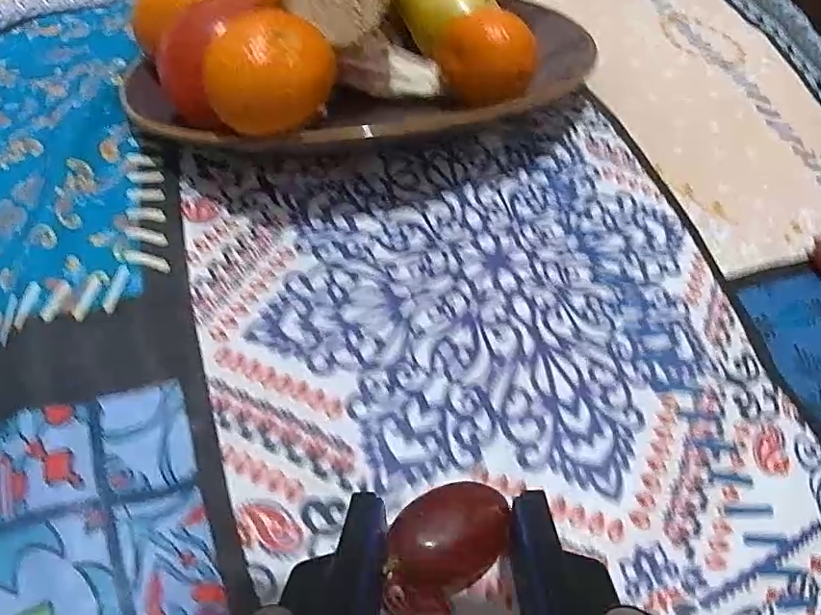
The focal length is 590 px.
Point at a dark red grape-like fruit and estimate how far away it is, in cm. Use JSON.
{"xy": [448, 536], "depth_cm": 11.3}
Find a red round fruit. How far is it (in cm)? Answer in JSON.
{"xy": [201, 23], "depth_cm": 15.4}
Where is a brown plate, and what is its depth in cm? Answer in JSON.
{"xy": [549, 28], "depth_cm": 23.3}
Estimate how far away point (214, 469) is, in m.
0.138
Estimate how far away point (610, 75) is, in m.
0.239
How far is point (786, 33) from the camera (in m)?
0.301
